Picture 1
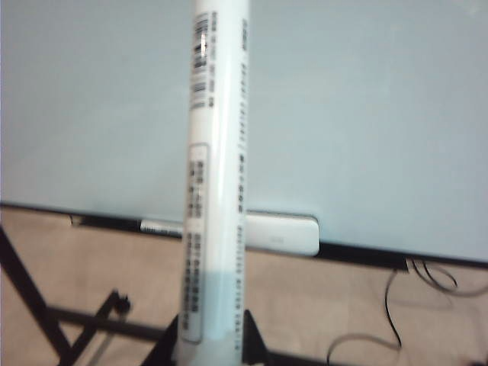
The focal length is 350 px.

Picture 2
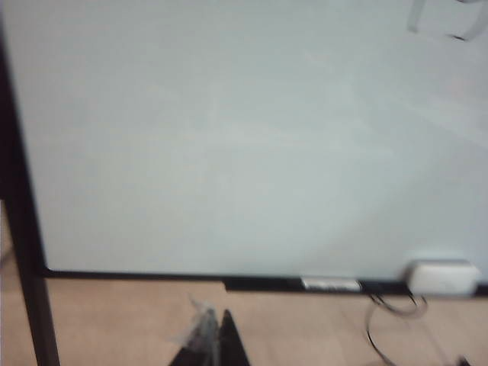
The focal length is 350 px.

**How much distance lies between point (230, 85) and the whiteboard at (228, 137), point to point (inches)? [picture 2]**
roughly 2.9 inches

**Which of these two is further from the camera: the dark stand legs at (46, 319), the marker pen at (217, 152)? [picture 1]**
the dark stand legs

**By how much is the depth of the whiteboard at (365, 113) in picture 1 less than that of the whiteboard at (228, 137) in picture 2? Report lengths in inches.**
2.7 inches

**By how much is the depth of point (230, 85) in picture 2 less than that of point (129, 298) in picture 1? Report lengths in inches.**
36.0 inches

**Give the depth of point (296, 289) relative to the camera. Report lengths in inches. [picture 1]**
roughly 52.1 inches

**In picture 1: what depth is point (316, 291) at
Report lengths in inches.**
roughly 51.4 inches

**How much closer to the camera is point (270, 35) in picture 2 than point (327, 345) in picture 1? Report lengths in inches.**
26.7 inches

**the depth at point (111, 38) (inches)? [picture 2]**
roughly 16.7 inches

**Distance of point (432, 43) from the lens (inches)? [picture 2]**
roughly 18.5 inches

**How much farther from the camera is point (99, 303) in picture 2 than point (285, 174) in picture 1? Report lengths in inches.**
33.9 inches

